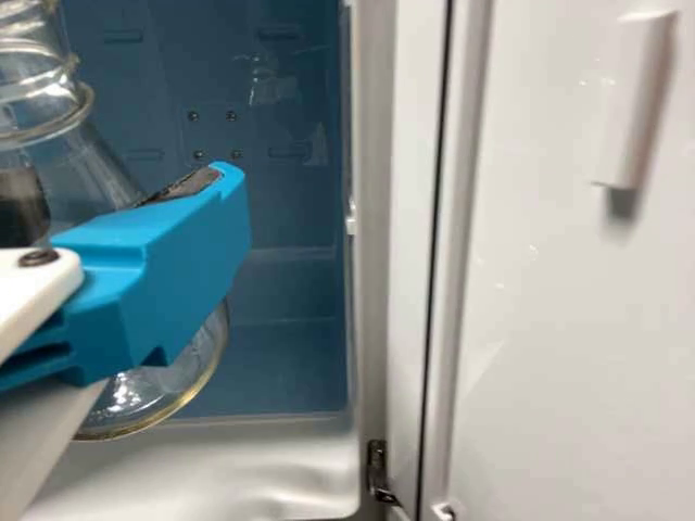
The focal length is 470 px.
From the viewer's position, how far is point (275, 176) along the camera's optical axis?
391mm

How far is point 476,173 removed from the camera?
0.477 ft

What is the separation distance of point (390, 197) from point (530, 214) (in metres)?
0.07

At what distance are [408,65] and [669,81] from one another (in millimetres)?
84

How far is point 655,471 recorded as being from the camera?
0.364ft

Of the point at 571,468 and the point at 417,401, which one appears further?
the point at 417,401

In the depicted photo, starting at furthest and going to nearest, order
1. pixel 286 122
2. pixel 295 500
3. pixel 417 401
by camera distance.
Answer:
pixel 286 122 → pixel 295 500 → pixel 417 401

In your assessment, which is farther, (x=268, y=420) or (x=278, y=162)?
(x=278, y=162)

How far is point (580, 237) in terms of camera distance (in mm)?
118

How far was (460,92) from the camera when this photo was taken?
0.456 ft

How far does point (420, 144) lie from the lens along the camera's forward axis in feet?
0.53

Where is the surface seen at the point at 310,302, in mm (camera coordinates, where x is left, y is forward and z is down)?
(31, 435, 38)

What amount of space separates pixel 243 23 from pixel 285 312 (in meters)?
0.24

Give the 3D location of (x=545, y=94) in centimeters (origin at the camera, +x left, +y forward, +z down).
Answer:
(-5.1, 11.9, -4.2)

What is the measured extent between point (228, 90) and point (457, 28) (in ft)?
0.88

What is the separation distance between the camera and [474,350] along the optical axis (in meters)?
0.16

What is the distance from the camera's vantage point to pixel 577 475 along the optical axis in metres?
0.13

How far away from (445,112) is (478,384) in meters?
0.09

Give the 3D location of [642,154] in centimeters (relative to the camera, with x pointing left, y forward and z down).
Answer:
(-6.3, 10.0, -2.2)

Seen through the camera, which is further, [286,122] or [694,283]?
[286,122]

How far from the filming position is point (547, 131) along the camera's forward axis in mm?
120

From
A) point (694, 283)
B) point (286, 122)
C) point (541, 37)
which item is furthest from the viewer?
point (286, 122)

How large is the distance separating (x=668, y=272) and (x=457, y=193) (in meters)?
0.06
